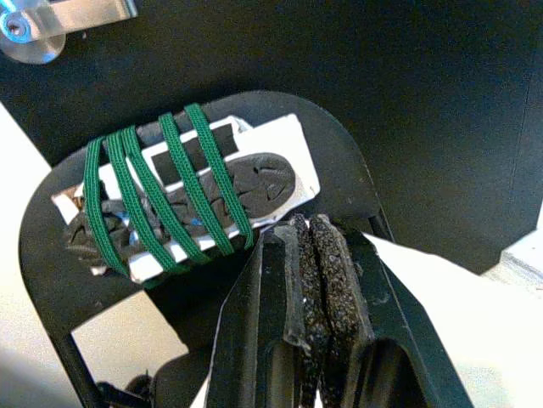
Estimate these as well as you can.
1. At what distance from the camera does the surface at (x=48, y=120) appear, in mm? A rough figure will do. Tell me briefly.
390 mm, roughly.
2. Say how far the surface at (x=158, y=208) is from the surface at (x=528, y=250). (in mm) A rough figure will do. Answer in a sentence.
That's roughly 1081 mm.
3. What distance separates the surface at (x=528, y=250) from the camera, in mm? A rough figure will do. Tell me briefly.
Roughly 999 mm from the viewpoint.
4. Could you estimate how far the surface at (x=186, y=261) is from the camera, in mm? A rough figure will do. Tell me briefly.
386 mm, roughly.
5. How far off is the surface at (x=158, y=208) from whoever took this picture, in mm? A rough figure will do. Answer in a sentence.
I'd estimate 356 mm.
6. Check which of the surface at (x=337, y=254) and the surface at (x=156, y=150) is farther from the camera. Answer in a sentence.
The surface at (x=156, y=150) sits farther back.
